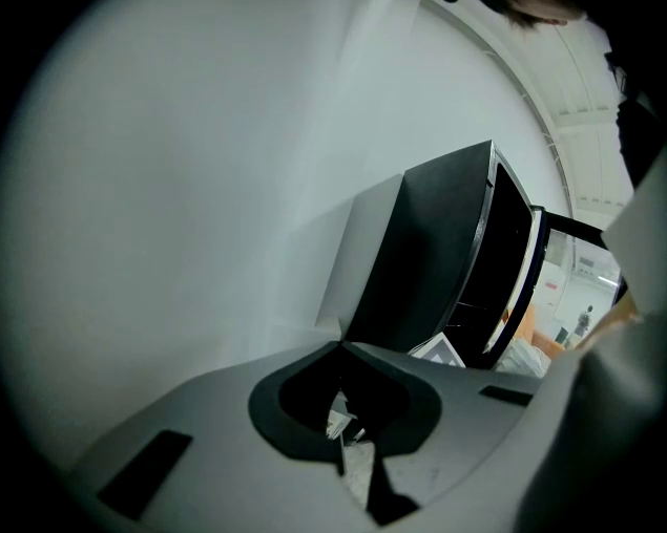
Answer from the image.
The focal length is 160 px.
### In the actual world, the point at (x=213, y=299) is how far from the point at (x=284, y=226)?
~13 inches

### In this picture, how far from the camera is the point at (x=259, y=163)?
~15 inches

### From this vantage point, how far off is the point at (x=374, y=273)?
~23 inches

